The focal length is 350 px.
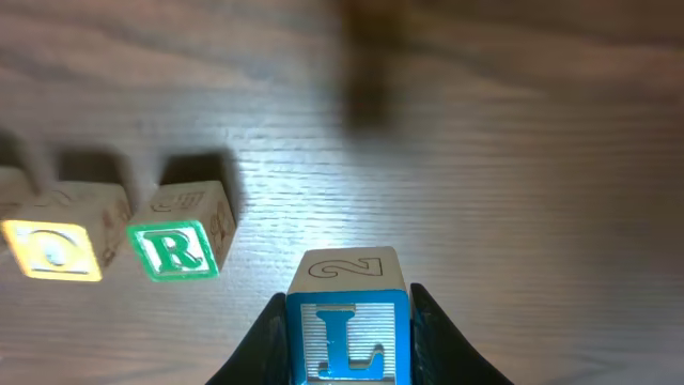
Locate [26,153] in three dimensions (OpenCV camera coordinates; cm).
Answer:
(-13.3, -1.6, 14.7)

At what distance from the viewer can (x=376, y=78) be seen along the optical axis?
5.23 inches

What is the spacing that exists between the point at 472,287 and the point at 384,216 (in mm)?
71

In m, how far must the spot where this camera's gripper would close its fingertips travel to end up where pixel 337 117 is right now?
0.079

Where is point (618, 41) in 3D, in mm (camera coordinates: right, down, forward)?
(103, -55, 127)

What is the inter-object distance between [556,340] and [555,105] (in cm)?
15.9

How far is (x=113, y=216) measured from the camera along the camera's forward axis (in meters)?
0.148

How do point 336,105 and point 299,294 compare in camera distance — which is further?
point 336,105

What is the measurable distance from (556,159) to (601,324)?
0.129m

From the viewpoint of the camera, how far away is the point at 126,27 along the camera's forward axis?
0.122 m

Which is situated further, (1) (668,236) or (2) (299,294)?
(1) (668,236)

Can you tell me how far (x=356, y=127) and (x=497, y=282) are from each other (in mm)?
120

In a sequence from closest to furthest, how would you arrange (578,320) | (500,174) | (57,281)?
(500,174) < (57,281) < (578,320)

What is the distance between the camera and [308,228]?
0.554 ft

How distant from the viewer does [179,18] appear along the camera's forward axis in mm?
121

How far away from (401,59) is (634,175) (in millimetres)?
122

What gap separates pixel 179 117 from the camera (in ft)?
0.457

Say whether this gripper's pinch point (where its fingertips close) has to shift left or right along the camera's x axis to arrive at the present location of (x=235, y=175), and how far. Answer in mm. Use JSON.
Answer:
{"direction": "left", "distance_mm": 45}

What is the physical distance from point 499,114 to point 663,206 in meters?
0.101

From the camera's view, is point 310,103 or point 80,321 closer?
point 310,103

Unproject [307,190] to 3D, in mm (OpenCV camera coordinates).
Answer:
(-14, 0, 158)

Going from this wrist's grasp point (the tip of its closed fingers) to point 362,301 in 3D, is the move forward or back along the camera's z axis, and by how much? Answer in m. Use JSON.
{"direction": "back", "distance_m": 0.017}

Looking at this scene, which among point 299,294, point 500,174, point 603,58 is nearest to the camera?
point 299,294

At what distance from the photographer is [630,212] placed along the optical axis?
0.546 ft

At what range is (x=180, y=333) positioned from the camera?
20.8 centimetres

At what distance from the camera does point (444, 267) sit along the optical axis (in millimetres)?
183

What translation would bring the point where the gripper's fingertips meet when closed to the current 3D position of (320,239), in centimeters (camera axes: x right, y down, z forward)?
(-0.9, -1.1, 7.7)
